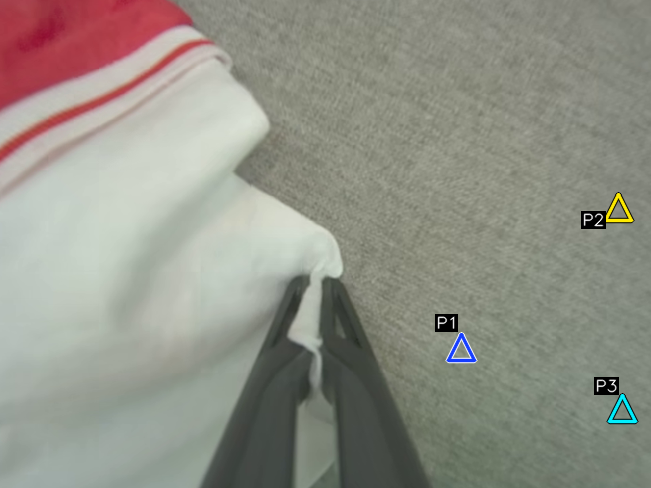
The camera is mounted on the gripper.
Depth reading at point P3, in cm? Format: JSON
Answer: {"result_cm": 10}
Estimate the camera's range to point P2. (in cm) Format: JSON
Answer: {"result_cm": 10}
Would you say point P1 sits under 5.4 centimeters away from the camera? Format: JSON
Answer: {"result": false}
